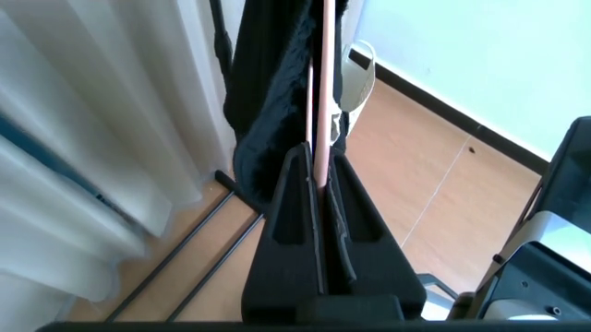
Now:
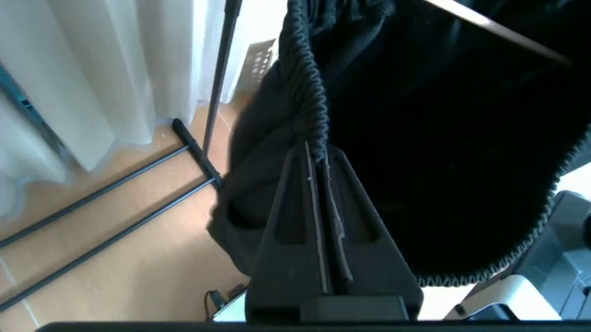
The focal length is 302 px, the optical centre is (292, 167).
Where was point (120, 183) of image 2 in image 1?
[187, 240]
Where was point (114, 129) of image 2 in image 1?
[169, 196]
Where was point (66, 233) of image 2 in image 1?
[157, 296]
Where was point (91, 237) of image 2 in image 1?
[177, 294]
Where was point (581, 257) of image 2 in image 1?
out of view
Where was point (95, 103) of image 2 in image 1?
[149, 180]
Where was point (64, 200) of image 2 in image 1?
[147, 268]
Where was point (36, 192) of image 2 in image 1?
[125, 268]
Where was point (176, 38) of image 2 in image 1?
[195, 105]
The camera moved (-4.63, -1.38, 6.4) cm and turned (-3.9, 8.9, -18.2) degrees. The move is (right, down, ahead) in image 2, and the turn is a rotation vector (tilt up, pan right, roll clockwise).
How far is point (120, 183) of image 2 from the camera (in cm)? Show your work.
In image 1: (187, 240)
Lens distortion: small
Without the rotation = (187, 240) rotated by (3.9, -8.9, 18.2) degrees = (117, 177)
Shift in y = 177 - 183 = -6 px, too small to triangulate
Estimated depth ≈ 108.9 cm
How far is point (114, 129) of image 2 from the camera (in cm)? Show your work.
In image 1: (169, 196)
Lens distortion: small
Without the rotation = (169, 196) rotated by (3.9, -8.9, 18.2) degrees = (111, 126)
Shift in x = 111 - 114 = -3 px, too small to triangulate
Estimated depth ≈ 102.4 cm
